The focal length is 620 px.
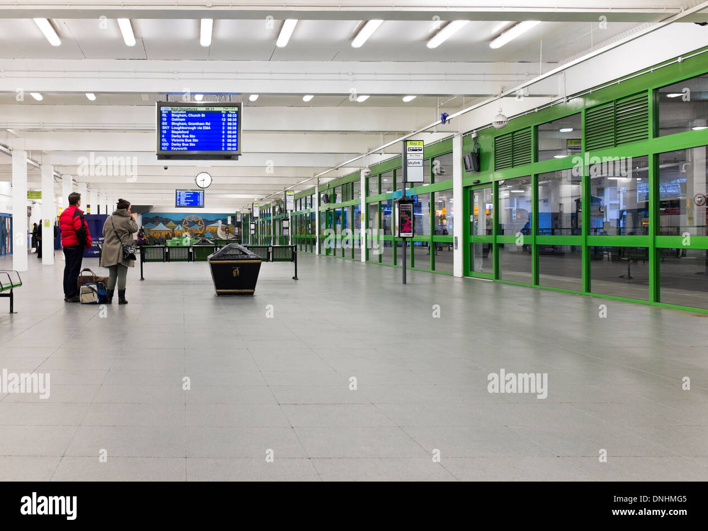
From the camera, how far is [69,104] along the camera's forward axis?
55.9 ft

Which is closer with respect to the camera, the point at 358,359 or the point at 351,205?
the point at 358,359

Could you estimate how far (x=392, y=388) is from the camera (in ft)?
15.8

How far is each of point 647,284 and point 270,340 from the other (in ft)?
31.9

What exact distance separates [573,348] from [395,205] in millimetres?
9609

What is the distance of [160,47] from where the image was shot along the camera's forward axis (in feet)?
40.1

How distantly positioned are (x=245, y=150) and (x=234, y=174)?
1016 cm

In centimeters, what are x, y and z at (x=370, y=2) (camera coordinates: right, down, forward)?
(22, -344, 813)

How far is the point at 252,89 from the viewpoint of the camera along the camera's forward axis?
13.0 m

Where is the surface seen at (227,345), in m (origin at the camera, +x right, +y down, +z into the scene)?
(-1.36, 0.86, 6.69)

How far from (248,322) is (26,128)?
11915 mm

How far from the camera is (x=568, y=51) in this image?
1248 centimetres

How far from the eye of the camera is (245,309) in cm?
1001

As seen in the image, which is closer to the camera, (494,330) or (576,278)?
(494,330)

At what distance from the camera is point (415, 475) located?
9.83 feet

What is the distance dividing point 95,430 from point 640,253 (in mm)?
10137

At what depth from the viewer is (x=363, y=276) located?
1777cm

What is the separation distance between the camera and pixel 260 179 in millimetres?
36310

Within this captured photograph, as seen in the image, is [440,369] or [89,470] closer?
[89,470]

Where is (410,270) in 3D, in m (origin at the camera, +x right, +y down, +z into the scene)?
(1.89, 0.16, 20.74)
